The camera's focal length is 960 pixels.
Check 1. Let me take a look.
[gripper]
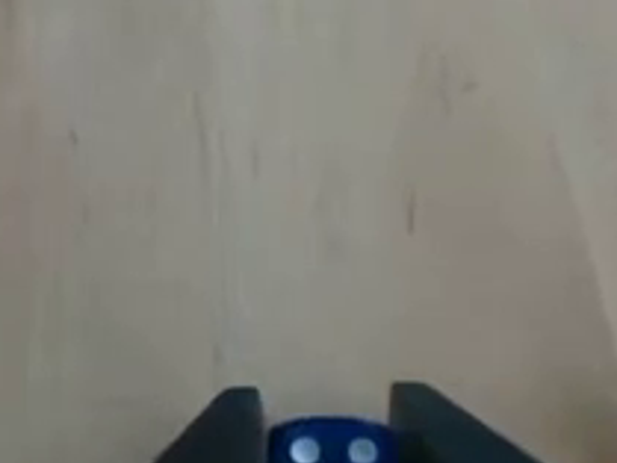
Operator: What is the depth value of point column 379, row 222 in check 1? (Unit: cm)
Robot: 12 cm.
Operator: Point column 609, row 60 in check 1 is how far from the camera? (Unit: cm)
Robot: 14 cm.
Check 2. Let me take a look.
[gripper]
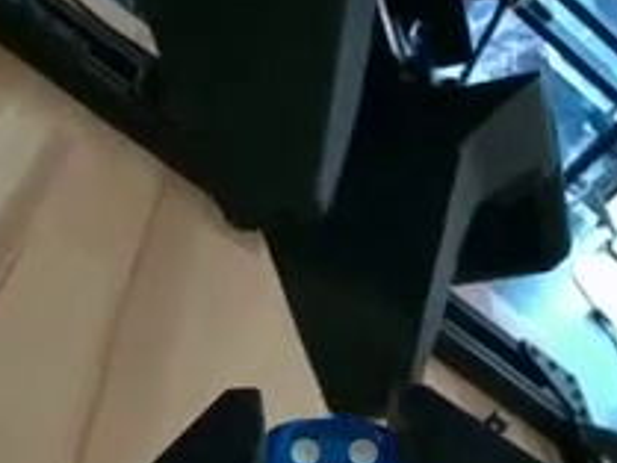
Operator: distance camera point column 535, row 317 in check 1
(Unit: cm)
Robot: 12 cm.
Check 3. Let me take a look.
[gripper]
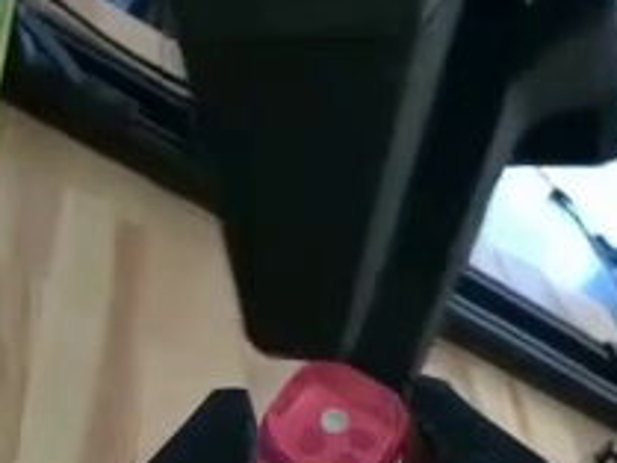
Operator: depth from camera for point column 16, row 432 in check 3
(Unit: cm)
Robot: 31 cm.
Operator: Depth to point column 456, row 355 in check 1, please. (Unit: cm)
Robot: 12 cm.
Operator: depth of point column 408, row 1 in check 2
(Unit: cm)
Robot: 18 cm.
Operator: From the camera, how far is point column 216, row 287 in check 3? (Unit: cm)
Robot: 46 cm.
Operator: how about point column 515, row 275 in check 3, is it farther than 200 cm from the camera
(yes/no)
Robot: No.
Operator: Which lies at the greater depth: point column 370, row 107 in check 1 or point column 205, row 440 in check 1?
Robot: Point column 370, row 107 in check 1.
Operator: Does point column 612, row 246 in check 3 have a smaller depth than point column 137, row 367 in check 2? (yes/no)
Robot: No.
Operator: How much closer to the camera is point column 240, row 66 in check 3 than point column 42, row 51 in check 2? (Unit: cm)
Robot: 46 cm.
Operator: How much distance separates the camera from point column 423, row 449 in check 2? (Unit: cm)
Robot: 9 cm.
